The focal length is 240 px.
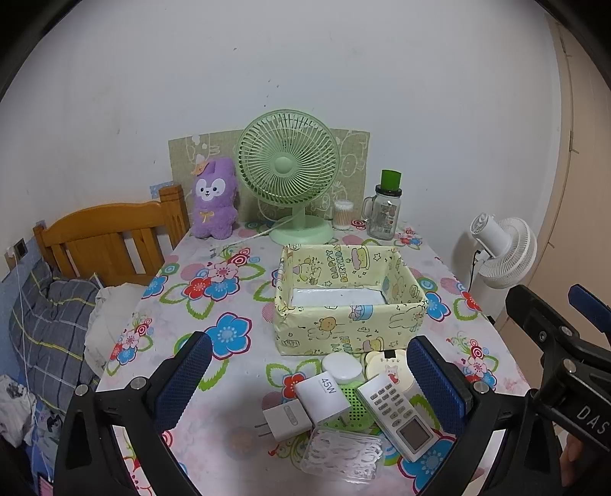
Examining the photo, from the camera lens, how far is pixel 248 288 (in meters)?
0.445

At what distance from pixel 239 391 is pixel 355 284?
270 mm

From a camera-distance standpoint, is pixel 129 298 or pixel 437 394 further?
pixel 129 298

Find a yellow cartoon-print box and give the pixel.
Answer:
(349, 305)

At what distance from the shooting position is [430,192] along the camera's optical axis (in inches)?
27.53

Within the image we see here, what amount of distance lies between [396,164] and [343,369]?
0.623 meters

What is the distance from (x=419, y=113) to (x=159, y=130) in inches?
30.97

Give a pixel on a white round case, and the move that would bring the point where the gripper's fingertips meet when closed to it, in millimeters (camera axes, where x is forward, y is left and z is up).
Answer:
[343,367], offset (152, -46, -96)

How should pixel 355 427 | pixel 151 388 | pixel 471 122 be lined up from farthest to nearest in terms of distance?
1. pixel 471 122
2. pixel 355 427
3. pixel 151 388

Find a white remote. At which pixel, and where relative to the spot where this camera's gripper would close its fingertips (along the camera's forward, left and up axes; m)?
(397, 416), offset (0.087, -0.104, -0.138)

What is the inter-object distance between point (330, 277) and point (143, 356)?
0.354 metres

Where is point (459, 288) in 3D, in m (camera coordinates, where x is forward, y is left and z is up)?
(0.450, -0.341, -0.049)

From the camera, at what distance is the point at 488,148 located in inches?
23.55

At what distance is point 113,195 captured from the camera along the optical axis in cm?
58.7

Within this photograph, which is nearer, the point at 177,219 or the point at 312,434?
the point at 312,434

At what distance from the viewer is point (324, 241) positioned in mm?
600

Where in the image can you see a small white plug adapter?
(283,420)

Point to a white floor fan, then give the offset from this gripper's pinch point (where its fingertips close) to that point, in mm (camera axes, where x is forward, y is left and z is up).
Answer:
[504,252], offset (481, -692, 85)

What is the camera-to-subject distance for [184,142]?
0.549 m

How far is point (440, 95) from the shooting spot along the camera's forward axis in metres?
0.503

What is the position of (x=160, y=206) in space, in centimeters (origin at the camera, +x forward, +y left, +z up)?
(60.6, 45.6, 18.6)

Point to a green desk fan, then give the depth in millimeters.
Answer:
(288, 172), 434 millimeters

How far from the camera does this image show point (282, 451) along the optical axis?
0.205 m
